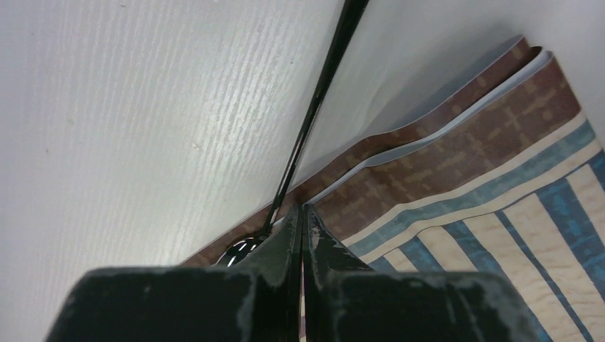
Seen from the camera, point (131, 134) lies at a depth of 15 cm.
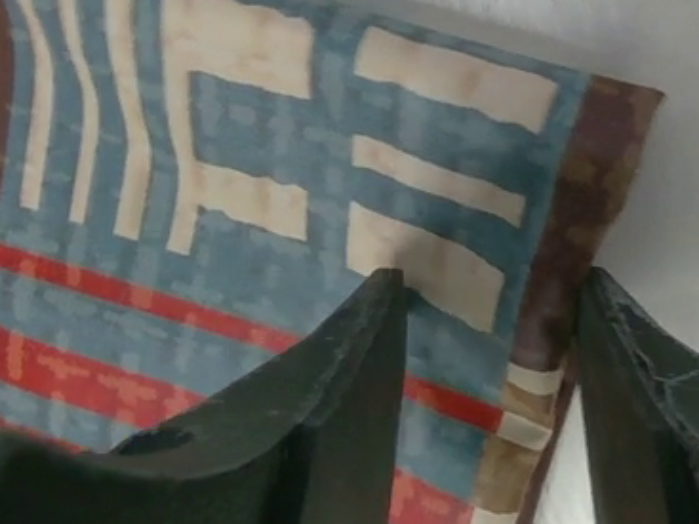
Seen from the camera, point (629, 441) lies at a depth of 9 cm.
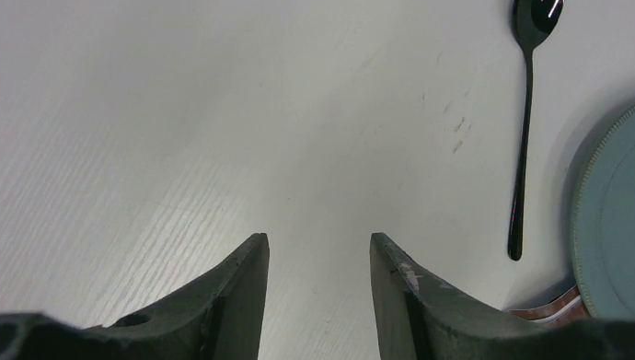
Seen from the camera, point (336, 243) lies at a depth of 27 cm.
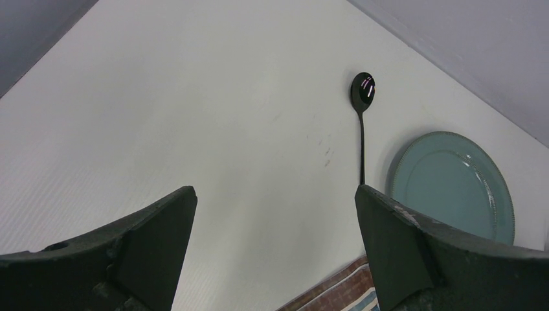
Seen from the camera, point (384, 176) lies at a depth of 39 cm.
